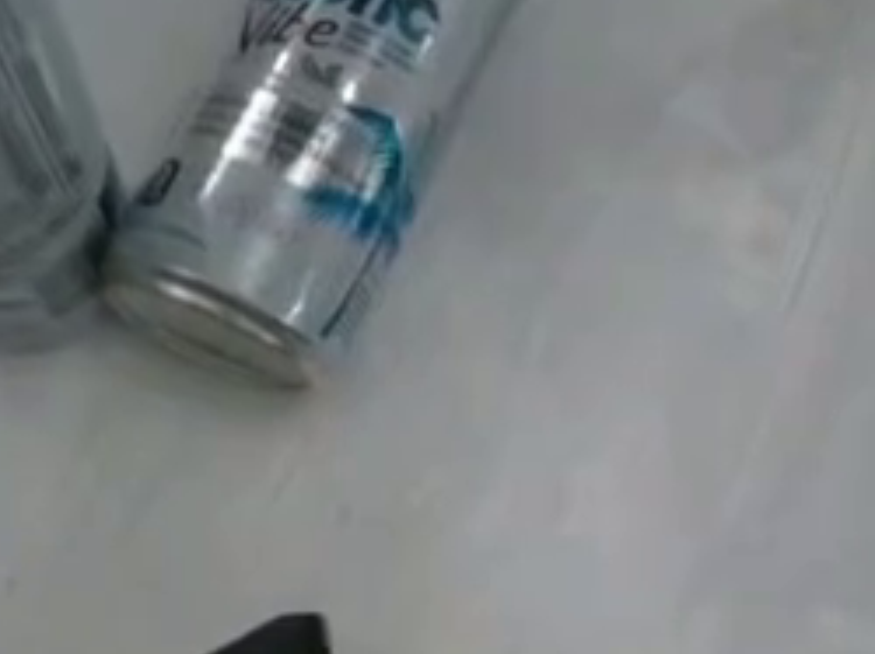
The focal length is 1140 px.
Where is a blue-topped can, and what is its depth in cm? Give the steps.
Position in the image: (271, 215)
Opposite edges: (242, 34), (435, 141)
Span in the image = sqrt((435 - 242)**2 + (141 - 34)**2) = 221 px
Actual span ~ 4.9 cm
Distance = focal length * actual span / span in the image = 1140 * 4.9 / 221 = 25.3 cm
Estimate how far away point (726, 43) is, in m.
0.350
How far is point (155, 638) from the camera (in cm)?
27.9
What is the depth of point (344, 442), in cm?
29.9
